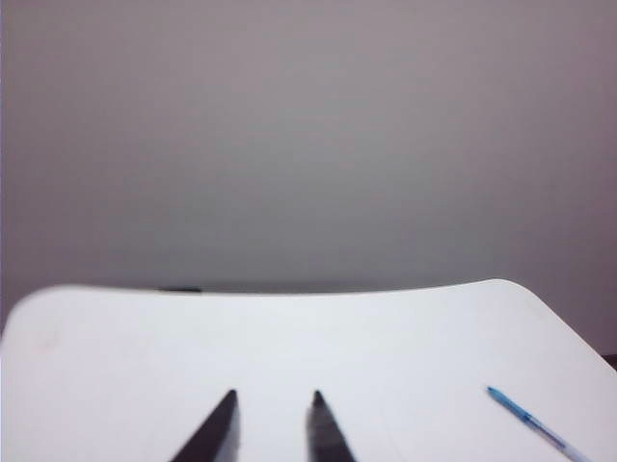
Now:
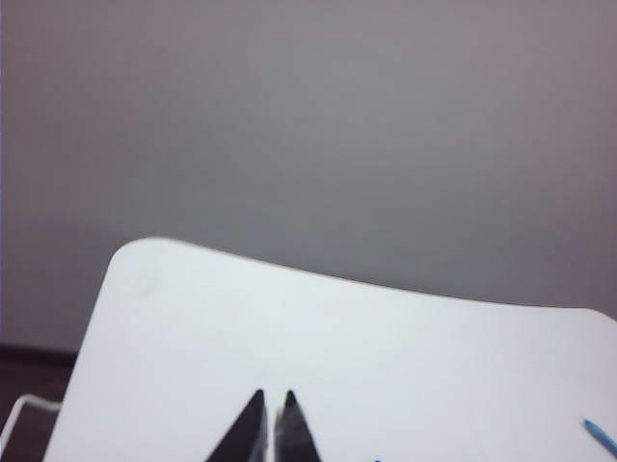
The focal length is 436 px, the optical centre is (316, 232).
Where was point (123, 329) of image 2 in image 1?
[24, 389]
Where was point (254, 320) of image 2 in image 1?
[162, 354]
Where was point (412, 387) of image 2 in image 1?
[323, 388]
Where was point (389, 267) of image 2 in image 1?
[323, 266]
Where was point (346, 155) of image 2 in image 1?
[258, 168]
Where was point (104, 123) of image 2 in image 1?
[1, 174]
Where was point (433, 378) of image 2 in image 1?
[344, 375]
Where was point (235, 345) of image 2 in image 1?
[143, 383]
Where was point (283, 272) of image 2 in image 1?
[194, 300]
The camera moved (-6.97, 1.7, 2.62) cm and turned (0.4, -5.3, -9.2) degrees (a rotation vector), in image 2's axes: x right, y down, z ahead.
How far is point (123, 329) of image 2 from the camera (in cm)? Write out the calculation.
Match in image 1: (24, 389)
Lens distortion: small
With the camera's turn undone = (24, 389) rotated by (-0.4, 5.3, 9.2) degrees = (59, 340)
Disparity in x = 59 - 123 = -64 px
Pixels from centre = 59 - 316 = -257 px
Depth = (focal length × move right - pixels from centre × move ahead) / disparity = (436 × (-6.97) - (-257) × 2.62) / (-64) = (-3038.92 - (-673.34)) / (-64) = -2365.58 / (-64) = 37.0 cm
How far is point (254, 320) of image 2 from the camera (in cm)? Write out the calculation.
Match in image 1: (162, 354)
Lens distortion: small
With the camera's turn undone = (162, 354) rotated by (-0.4, 5.3, 9.2) degrees = (189, 331)
Disparity in x = 189 - 254 = -65 px
Pixels from centre = 189 - 316 = -127 px
Depth = (focal length × move right - pixels from centre × move ahead) / disparity = (436 × (-6.97) - (-127) × 2.62) / (-65) = (-3038.92 - (-332.74)) / (-65) = -2706.18 / (-65) = 41.6 cm
